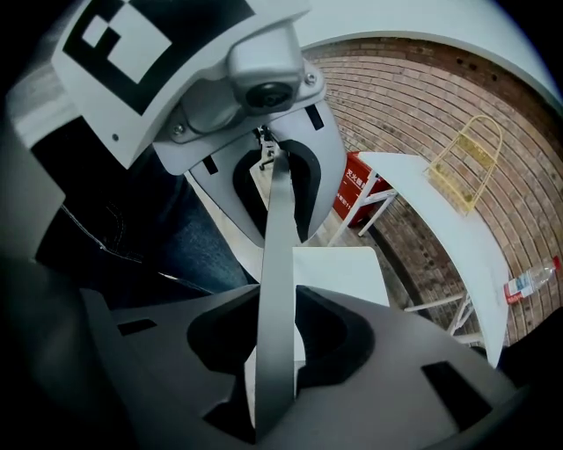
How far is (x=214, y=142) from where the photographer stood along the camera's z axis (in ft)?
0.27

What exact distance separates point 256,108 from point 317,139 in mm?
48

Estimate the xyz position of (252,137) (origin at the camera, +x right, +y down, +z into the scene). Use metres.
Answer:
(-0.022, -0.063, 0.088)

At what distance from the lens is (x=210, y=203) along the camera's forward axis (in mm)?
1228

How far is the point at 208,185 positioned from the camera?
0.332 ft

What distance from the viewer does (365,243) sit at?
102.8 cm

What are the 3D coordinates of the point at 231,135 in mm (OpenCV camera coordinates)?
(-35, -61, 82)

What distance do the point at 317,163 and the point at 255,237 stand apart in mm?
88

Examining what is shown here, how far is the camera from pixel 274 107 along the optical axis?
2.71 inches

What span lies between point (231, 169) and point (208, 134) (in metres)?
0.03

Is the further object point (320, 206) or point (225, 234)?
point (225, 234)

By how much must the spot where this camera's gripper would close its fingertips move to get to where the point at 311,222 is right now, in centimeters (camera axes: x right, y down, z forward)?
(3.6, -5.3, 2.0)

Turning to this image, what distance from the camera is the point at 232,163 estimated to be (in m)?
0.10

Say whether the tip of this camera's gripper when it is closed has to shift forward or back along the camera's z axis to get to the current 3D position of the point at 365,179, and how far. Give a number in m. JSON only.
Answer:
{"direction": "forward", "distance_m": 0.701}

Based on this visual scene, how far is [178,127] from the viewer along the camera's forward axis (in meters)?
0.06

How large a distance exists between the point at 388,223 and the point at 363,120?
84.1 centimetres

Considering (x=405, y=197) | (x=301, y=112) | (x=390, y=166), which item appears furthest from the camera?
(x=390, y=166)

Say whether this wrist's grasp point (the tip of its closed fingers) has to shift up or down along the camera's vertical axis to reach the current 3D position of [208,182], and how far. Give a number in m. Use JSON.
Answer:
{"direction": "up", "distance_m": 0.086}

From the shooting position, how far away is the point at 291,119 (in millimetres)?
80

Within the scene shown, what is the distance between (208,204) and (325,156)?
4.466ft

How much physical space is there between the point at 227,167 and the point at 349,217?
28.04 inches

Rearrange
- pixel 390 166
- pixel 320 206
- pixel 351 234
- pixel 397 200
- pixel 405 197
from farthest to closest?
pixel 351 234 → pixel 397 200 → pixel 390 166 → pixel 405 197 → pixel 320 206

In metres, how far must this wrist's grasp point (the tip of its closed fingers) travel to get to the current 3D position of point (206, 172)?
0.11

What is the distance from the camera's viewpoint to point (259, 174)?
60.99 inches

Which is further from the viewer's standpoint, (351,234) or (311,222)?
(351,234)

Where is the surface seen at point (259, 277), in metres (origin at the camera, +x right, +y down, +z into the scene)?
(-0.151, 0.365, 0.843)

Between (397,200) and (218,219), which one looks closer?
(397,200)
